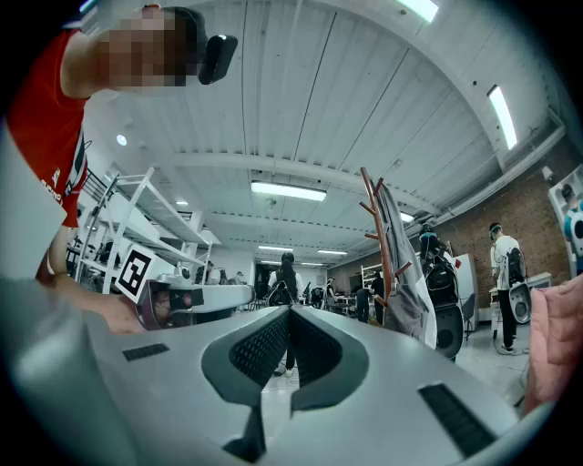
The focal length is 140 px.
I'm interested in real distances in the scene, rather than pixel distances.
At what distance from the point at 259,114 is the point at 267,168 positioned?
47.7 cm

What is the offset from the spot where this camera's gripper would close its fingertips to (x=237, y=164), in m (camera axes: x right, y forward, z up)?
(-0.506, 1.039, 0.682)

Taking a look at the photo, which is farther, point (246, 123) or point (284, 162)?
point (284, 162)

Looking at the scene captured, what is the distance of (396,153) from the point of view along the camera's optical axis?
1.051 m

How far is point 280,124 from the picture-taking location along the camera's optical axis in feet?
3.023

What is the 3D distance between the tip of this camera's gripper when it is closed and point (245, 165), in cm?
132.5

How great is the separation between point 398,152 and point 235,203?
2071mm

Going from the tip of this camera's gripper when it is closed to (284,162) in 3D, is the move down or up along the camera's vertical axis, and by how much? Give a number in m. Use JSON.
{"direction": "up", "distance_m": 0.717}

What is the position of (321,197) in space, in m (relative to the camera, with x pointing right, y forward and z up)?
(0.284, 1.352, 0.357)

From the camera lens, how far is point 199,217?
1.724 m

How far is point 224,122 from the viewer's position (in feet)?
2.864

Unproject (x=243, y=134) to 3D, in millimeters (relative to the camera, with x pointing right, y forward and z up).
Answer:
(-419, 990, 836)

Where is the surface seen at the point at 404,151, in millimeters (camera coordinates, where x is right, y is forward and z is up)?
(1088, 1004, 787)

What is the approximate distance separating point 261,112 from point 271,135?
0.206 meters

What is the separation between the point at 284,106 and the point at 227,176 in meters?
0.941

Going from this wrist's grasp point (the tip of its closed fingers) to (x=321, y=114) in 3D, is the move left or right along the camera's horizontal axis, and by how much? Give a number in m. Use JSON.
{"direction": "right", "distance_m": 0.219}

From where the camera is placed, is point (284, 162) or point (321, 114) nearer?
point (321, 114)

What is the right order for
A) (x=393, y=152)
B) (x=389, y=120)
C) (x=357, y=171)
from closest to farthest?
(x=389, y=120) < (x=393, y=152) < (x=357, y=171)

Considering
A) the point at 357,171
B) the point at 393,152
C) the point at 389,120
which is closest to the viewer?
the point at 389,120

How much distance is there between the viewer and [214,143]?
3.427 feet

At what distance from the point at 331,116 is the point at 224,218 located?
2006 mm

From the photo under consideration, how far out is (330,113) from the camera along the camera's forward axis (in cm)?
82.7

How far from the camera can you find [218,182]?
1484mm

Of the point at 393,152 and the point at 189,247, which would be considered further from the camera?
the point at 189,247

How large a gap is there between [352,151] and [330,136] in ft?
0.964

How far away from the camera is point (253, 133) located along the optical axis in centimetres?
99.0

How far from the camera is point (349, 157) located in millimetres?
1201
